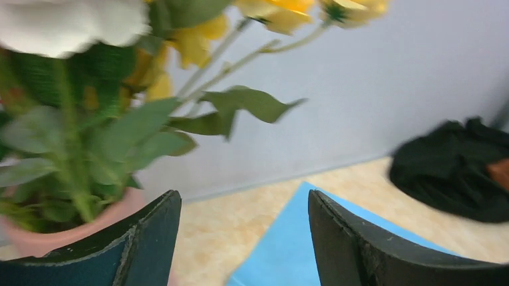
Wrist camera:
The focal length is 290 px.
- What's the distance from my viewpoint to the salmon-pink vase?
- approx. 17.6 cm
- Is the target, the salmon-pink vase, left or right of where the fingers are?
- left
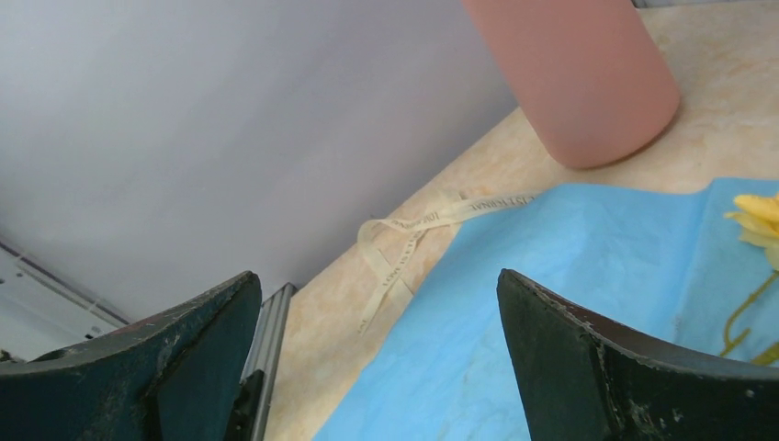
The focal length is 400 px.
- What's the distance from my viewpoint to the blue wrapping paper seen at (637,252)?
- approx. 28.5 cm
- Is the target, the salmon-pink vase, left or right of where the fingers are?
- right
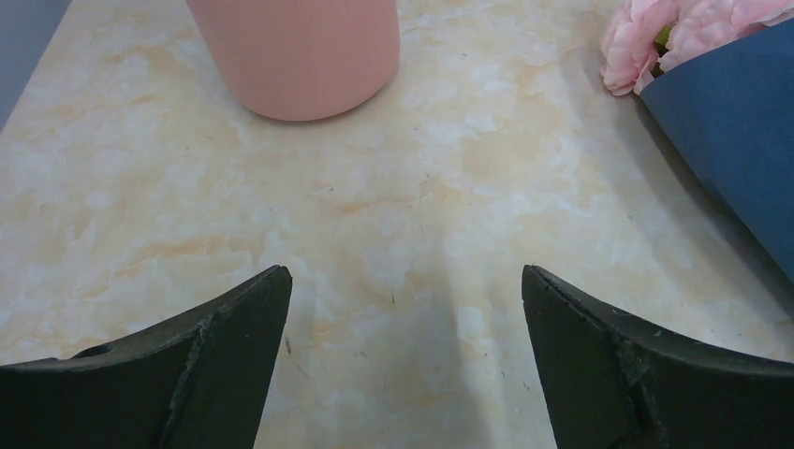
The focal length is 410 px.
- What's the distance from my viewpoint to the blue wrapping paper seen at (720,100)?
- approx. 18.0 cm
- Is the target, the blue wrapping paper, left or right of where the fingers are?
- right
